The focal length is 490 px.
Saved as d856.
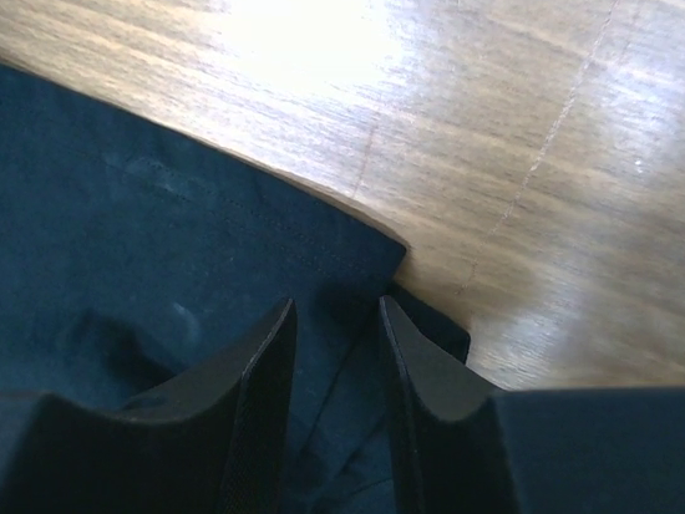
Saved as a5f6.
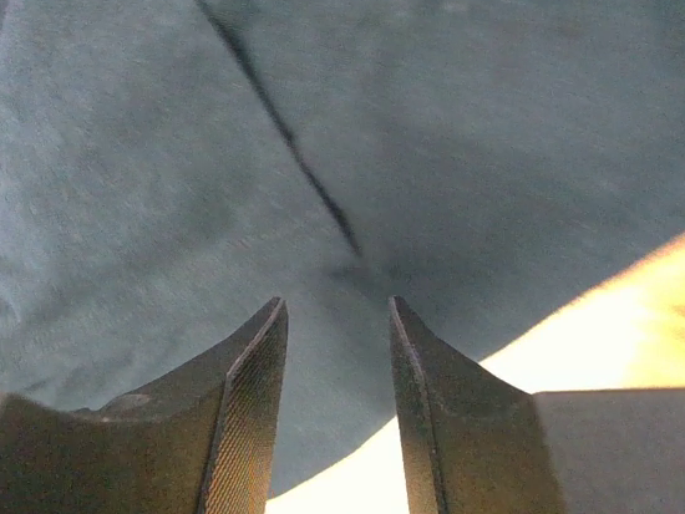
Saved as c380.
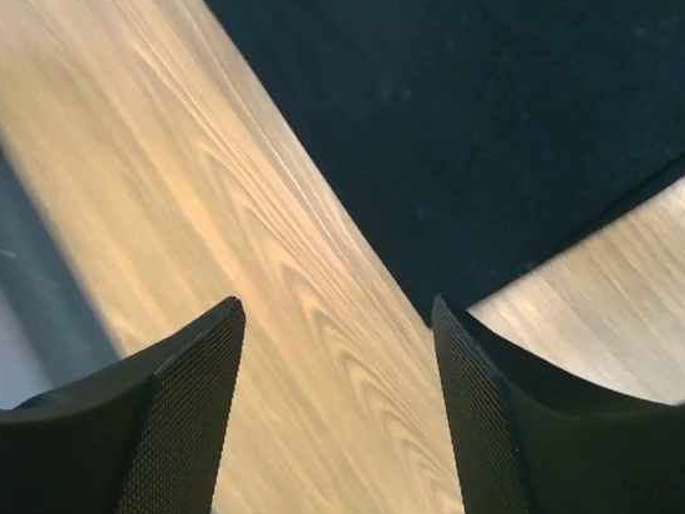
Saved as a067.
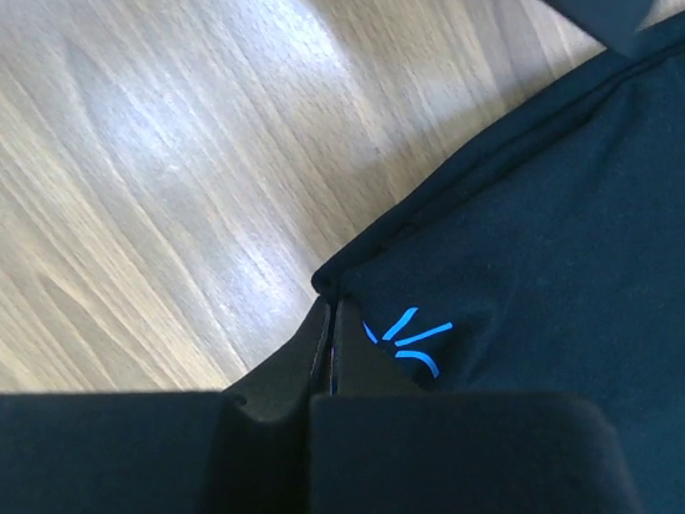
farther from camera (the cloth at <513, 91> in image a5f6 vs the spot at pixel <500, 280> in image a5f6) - the spot at pixel <500, 280> in image a5f6
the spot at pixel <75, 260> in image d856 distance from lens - 19.5 cm
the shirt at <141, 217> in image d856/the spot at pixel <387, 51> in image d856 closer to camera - the spot at pixel <387, 51> in image d856
